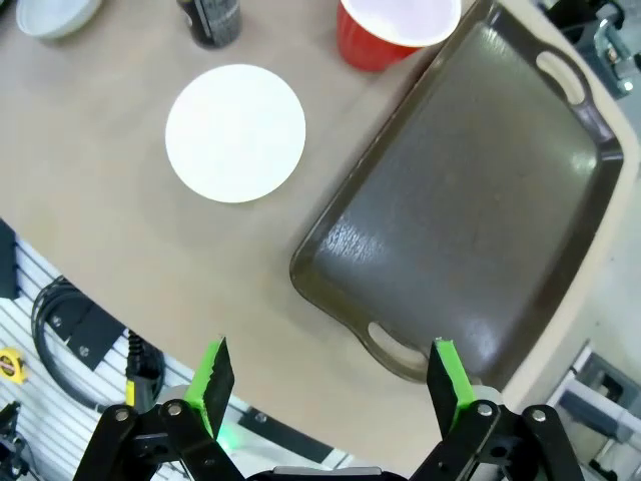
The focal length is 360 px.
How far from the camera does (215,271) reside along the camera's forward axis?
331 millimetres

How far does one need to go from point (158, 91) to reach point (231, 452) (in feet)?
1.664

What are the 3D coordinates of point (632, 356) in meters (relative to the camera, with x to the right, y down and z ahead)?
(1.801, 0.634, 1.516)

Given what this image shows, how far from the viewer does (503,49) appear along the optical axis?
1.114 ft

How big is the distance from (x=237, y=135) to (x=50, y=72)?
247 millimetres

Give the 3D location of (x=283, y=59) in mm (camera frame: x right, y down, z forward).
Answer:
(-40, -180, 315)

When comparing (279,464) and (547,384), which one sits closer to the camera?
(279,464)

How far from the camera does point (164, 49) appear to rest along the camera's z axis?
0.296 meters

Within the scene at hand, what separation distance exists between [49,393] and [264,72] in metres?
0.609

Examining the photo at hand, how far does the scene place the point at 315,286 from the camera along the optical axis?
33.3cm

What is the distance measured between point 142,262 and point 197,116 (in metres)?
0.149

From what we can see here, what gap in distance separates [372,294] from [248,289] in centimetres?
11.9

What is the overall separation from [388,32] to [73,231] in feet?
1.113

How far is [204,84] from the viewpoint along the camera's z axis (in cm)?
26.2

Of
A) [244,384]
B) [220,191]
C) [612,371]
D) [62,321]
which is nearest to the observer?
[220,191]

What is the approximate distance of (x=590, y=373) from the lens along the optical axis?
145.3 centimetres

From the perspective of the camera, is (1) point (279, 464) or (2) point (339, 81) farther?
(1) point (279, 464)

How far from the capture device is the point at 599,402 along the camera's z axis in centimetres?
128.3

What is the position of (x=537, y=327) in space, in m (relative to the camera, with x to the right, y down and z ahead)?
(0.244, 0.091, 0.365)

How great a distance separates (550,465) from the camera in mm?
65

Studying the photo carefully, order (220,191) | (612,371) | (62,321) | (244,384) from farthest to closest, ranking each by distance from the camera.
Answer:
1. (612,371)
2. (62,321)
3. (244,384)
4. (220,191)

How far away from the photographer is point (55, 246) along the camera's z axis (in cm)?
30.5

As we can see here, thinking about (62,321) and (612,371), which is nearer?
(62,321)
